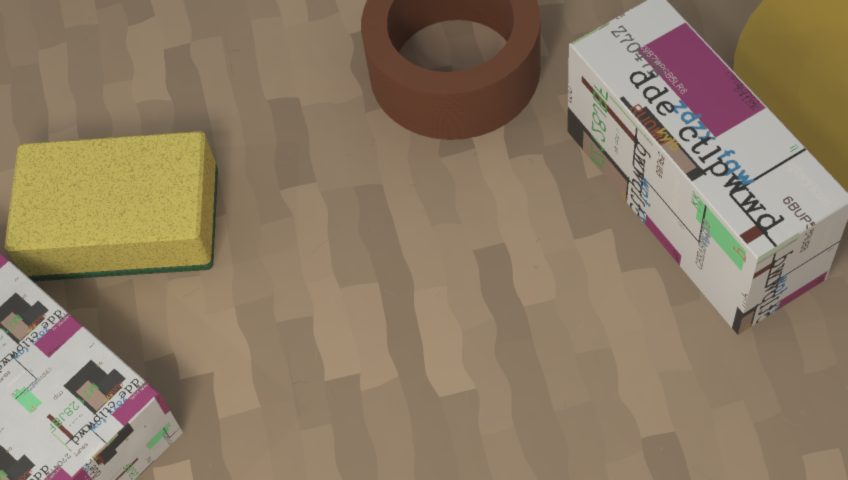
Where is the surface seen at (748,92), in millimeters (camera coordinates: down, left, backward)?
(-79, -173, -758)

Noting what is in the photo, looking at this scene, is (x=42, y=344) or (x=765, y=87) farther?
(x=765, y=87)

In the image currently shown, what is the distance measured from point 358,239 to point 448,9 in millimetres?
168

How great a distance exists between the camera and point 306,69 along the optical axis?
0.898m

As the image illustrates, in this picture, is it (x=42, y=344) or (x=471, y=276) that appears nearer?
(x=42, y=344)

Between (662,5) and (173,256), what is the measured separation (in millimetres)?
310

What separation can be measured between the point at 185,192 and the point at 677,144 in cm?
27.7

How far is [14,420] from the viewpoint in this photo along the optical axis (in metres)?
0.733

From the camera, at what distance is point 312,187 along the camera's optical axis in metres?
0.854

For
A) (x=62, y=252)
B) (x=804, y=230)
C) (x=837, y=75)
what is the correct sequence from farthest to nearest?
1. (x=837, y=75)
2. (x=62, y=252)
3. (x=804, y=230)

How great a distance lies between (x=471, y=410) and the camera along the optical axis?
775 mm

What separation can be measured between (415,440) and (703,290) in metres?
0.181

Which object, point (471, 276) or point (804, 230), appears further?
point (471, 276)

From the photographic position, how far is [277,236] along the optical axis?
839mm

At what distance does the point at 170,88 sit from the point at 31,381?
234 mm

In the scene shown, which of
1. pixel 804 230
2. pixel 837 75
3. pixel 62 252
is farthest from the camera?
pixel 837 75

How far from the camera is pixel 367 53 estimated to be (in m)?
0.842

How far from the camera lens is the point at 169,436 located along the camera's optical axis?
2.530 ft

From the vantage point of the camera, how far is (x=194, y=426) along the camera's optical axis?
2.569 feet

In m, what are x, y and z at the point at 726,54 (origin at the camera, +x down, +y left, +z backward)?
(-0.114, -0.187, -0.879)

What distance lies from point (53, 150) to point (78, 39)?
12.0cm

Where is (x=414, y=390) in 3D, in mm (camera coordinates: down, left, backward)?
(83, 5, -784)

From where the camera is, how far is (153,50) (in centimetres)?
91.5
